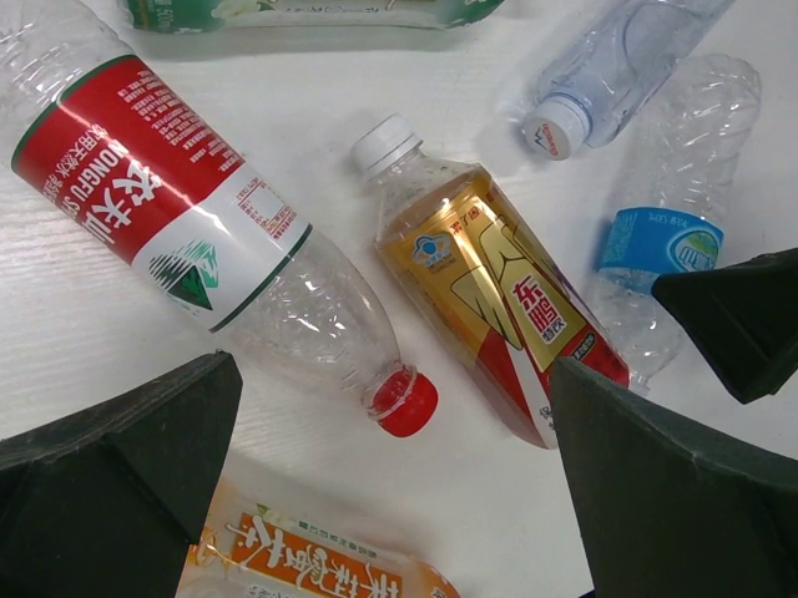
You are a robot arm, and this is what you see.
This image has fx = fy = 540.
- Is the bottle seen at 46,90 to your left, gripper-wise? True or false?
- True.
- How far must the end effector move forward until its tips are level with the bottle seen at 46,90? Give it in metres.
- 0.081 m in the pointing direction.
